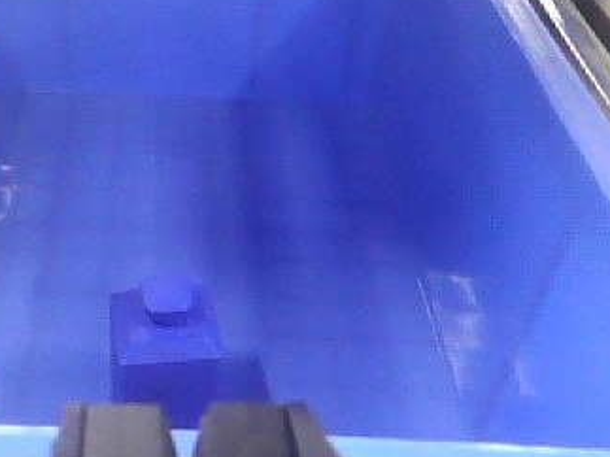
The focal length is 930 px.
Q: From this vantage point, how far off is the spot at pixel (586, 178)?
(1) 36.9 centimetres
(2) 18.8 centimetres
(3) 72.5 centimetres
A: (1) 36.9 centimetres
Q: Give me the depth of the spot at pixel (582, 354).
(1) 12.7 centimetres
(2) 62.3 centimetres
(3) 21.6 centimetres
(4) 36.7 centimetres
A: (4) 36.7 centimetres
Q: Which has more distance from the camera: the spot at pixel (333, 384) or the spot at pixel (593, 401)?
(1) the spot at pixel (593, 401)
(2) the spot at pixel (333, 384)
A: (2) the spot at pixel (333, 384)
